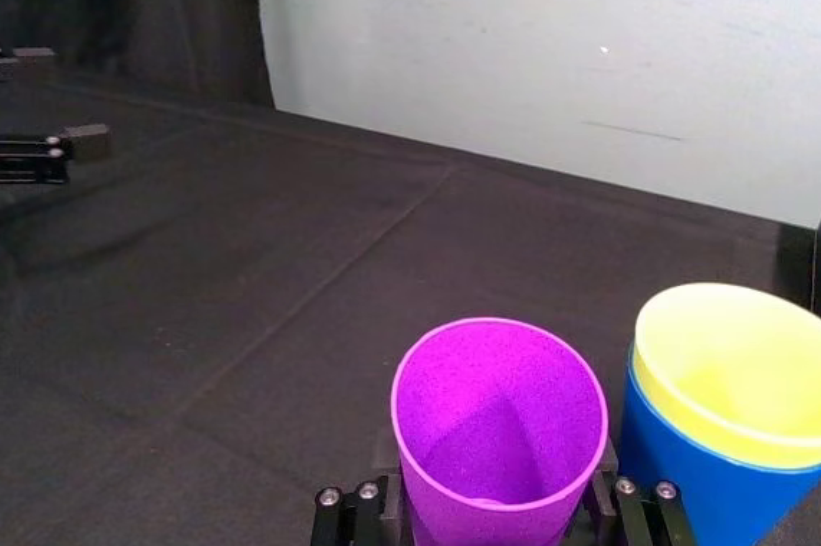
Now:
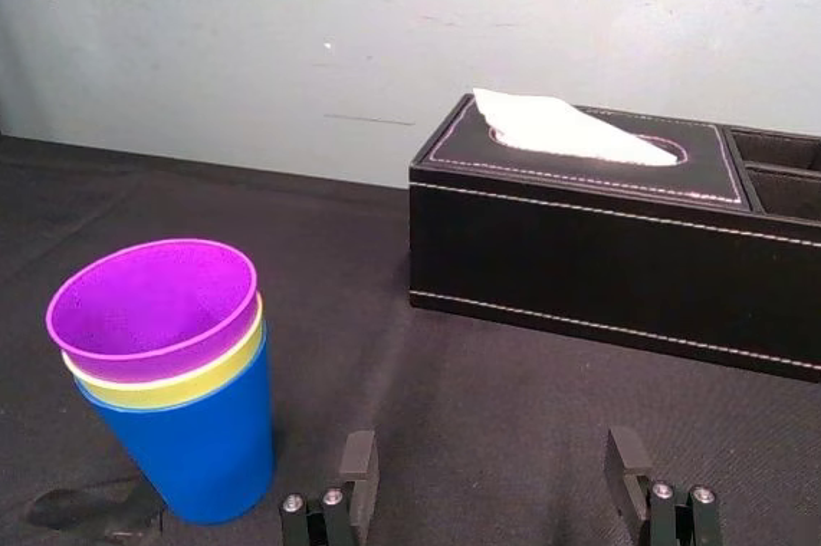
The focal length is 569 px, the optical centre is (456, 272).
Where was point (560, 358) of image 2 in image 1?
out of view
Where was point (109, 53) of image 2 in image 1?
[375, 47]
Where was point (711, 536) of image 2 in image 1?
on the gripper
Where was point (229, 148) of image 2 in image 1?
[471, 147]
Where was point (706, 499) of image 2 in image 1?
on the gripper
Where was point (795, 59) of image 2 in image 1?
out of view
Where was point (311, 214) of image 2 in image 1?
[639, 228]
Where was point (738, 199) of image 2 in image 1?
out of view
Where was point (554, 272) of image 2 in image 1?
out of view
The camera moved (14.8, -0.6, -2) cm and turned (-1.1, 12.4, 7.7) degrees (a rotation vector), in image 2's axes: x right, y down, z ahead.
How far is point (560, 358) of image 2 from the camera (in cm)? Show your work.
In image 1: out of view, so can't triangulate
Depth ≈ 31.9 cm
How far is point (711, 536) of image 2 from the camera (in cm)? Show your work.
In image 1: it moves with the camera, so can't triangulate
Depth ≈ 14.1 cm
